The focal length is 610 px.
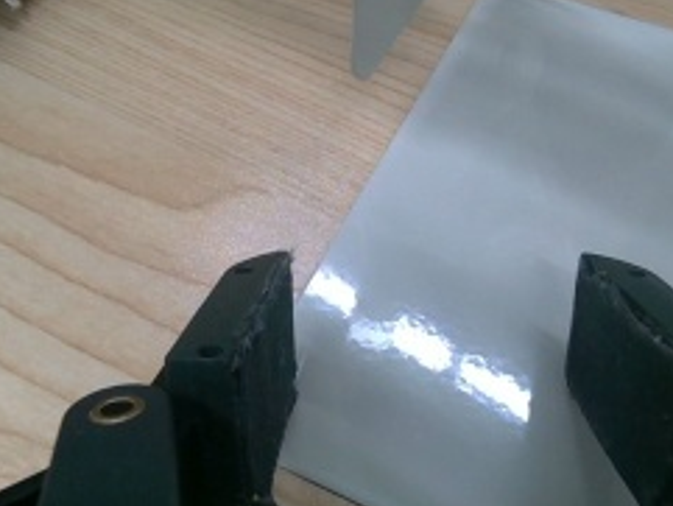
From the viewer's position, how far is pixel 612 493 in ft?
0.311

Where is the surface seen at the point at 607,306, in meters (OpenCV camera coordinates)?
(0.036, 0.007, 0.078)

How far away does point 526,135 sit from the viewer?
13.7 cm

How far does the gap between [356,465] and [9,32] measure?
143 mm

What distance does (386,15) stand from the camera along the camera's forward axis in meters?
0.153

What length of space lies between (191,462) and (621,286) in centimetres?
5.8

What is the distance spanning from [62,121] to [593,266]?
0.122m

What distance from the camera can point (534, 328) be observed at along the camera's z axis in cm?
11.2

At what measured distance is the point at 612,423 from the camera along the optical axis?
7.7 cm

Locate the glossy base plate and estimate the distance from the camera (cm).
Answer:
(520, 185), 13.0 cm

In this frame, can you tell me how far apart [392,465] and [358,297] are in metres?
0.033

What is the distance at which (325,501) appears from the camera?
9.8 centimetres

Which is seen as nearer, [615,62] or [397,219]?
[397,219]

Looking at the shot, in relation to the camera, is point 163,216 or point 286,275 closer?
point 286,275

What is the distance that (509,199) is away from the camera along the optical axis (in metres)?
0.128

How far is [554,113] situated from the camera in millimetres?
140

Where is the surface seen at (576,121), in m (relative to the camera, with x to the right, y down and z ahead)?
(0.056, -0.031, 0.139)

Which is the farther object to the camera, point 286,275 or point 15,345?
point 15,345
